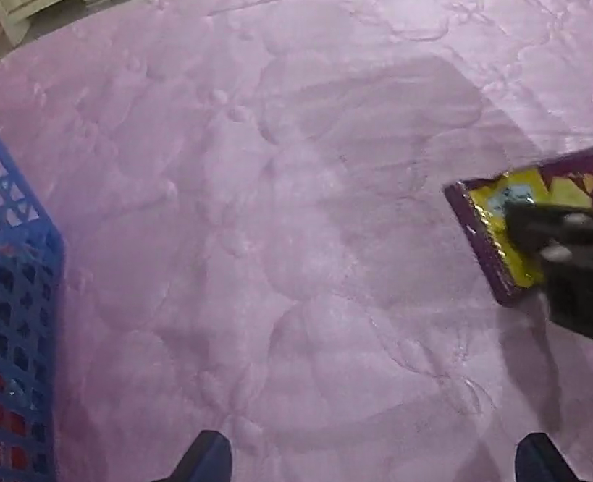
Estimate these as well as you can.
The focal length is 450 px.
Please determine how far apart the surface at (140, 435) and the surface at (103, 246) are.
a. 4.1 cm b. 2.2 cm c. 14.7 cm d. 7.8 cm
d.
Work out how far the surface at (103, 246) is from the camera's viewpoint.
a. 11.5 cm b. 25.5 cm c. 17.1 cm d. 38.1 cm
c.
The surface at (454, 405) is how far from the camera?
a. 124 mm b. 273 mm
a.
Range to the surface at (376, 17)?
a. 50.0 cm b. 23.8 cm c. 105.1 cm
b.
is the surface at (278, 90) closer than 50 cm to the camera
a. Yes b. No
a.
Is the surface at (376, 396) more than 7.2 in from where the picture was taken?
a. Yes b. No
b.
